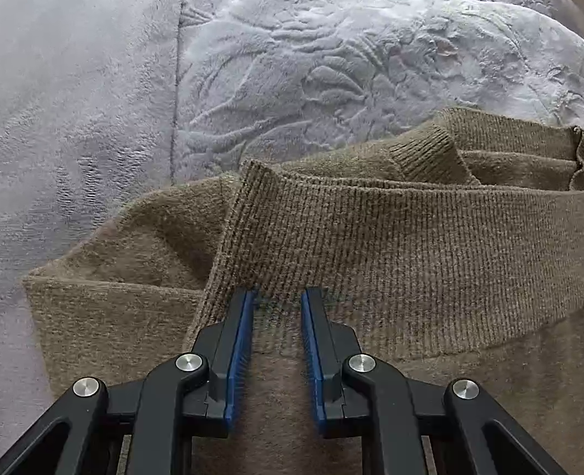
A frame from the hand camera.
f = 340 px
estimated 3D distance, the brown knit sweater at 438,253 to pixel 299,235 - 6 centimeters
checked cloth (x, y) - checked cloth not found
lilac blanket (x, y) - 329,28
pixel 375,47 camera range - 15 centimeters
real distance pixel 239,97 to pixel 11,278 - 13 centimeters
